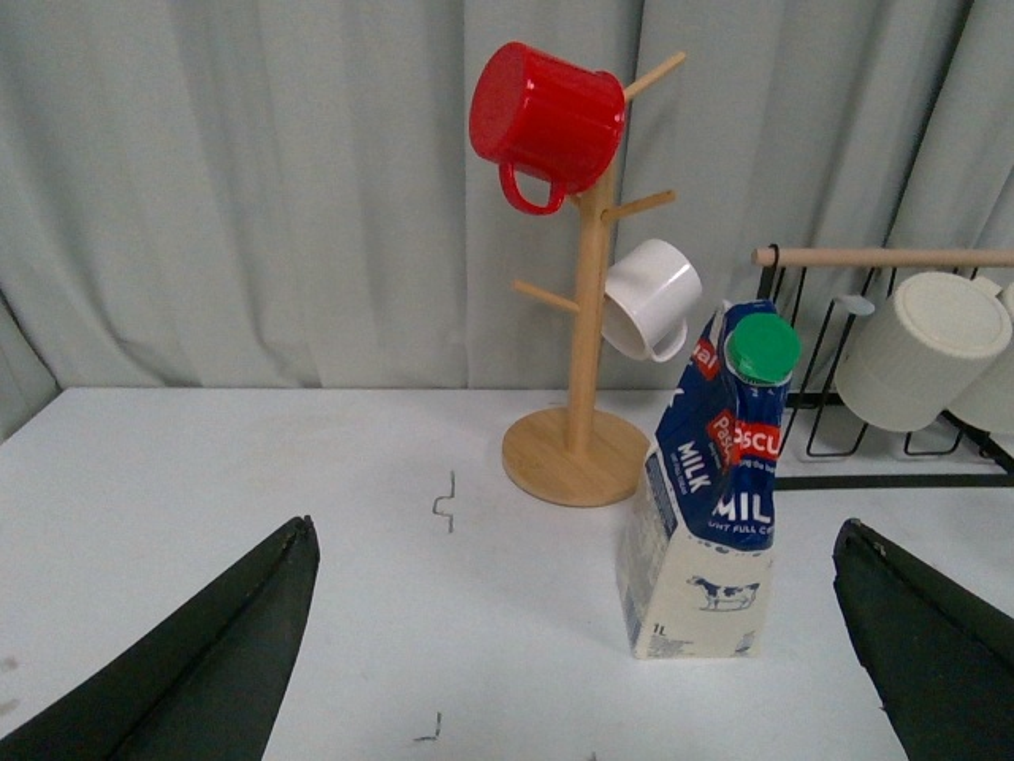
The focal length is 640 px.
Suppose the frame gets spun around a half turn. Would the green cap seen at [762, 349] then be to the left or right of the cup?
left

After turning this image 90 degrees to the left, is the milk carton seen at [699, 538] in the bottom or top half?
top

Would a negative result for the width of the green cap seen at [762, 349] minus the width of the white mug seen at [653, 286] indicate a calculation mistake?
no

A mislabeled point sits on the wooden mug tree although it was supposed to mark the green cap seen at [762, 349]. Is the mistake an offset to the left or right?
left

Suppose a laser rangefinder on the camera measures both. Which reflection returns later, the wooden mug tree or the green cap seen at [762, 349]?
the wooden mug tree

